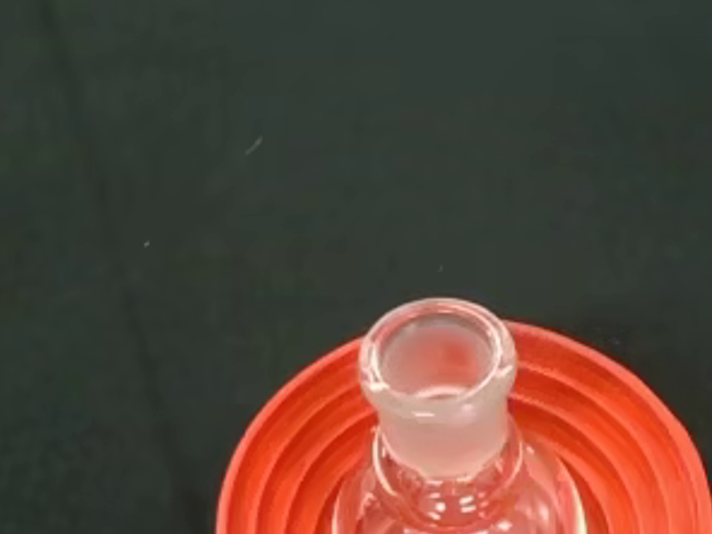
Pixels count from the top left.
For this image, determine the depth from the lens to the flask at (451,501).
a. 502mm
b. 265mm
b
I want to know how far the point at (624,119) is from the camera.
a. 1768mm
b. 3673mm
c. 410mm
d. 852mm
c
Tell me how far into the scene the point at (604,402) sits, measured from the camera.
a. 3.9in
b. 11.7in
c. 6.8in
b
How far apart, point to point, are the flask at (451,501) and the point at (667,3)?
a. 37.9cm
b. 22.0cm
b
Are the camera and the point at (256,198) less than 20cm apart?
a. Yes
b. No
b
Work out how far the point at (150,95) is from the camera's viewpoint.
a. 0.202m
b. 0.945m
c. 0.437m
c
